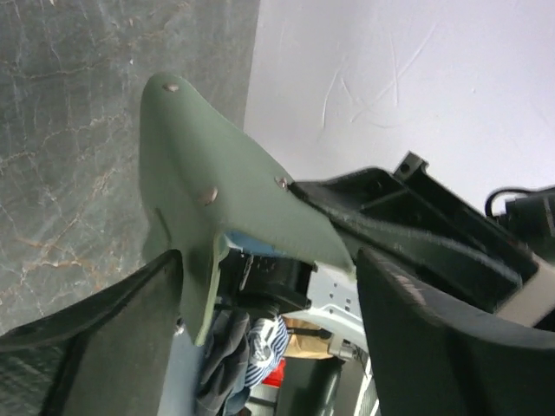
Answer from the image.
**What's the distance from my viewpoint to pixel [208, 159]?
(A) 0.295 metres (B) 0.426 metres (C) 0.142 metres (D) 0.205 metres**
(C) 0.142 metres

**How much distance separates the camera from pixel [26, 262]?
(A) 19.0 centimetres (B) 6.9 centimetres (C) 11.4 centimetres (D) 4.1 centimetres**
(A) 19.0 centimetres

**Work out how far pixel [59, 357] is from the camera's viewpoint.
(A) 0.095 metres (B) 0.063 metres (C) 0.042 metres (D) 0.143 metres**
(B) 0.063 metres

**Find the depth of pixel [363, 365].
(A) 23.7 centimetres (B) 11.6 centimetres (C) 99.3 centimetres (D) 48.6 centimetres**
(C) 99.3 centimetres

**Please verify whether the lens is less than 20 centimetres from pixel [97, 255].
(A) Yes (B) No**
(B) No

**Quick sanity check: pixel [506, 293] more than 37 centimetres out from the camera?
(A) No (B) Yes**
(A) No

